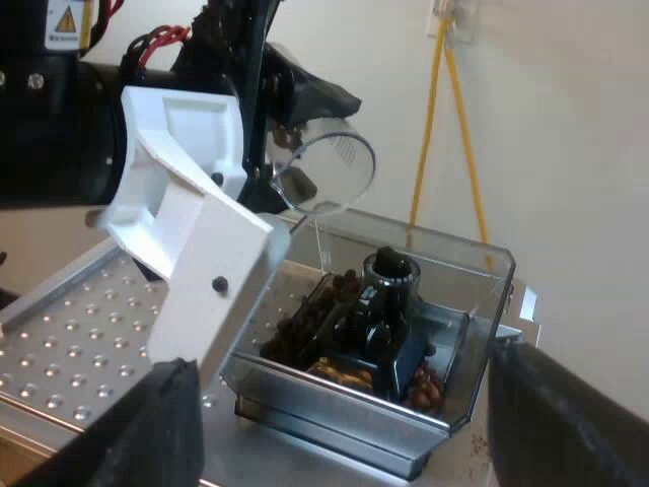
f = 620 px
closer to camera (the wall at (x=568, y=151) vs the black knob at (x=391, y=272)) = the black knob
closer to camera (the spot at (x=434, y=128) vs the bean hopper at (x=477, y=280)) = the bean hopper at (x=477, y=280)
closer to camera (the spot at (x=54, y=241) vs the spot at (x=35, y=90)) = the spot at (x=35, y=90)
closer to camera (the spot at (x=212, y=301) vs the spot at (x=526, y=168)) = the spot at (x=212, y=301)
closer to camera (the spot at (x=434, y=340) vs the spot at (x=409, y=186)) = the spot at (x=434, y=340)
